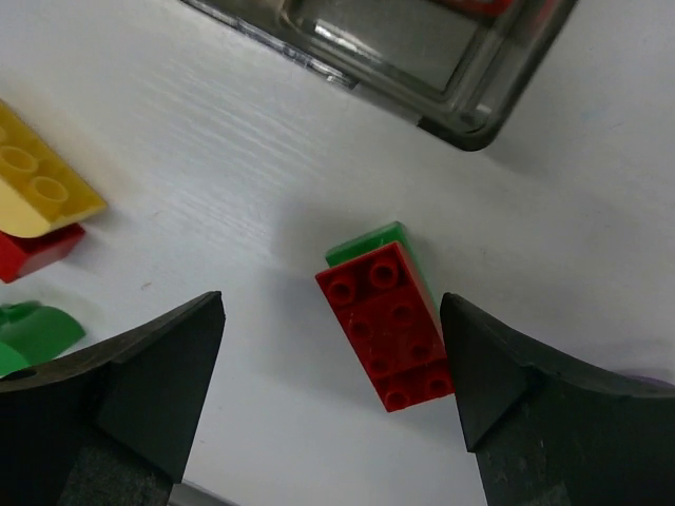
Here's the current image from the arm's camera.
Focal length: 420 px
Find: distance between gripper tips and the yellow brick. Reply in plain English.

Close to 11.6 cm.

